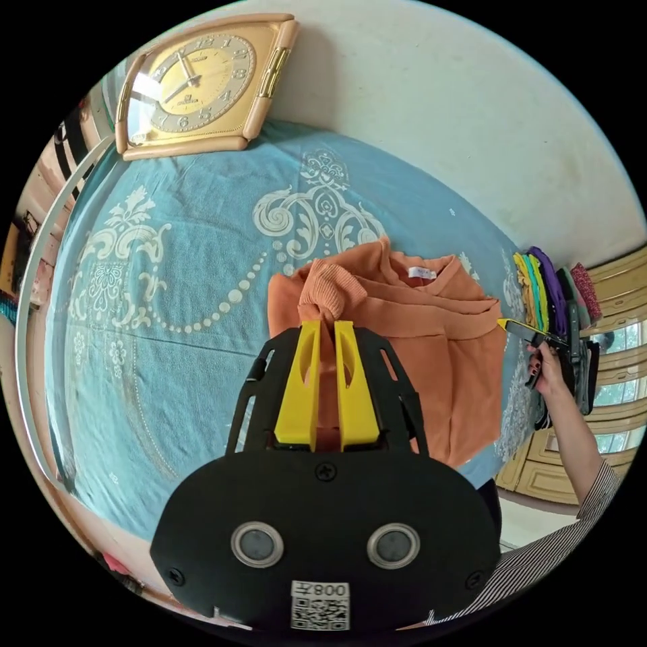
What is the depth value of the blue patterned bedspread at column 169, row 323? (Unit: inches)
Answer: 7.9
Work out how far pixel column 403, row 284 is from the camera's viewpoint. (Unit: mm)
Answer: 303
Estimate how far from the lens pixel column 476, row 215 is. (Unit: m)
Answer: 0.457
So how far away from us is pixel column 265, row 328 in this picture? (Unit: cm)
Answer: 23.8
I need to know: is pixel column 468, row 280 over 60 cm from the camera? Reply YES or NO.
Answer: NO
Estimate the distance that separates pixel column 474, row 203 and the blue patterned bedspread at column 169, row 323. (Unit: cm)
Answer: 89.9
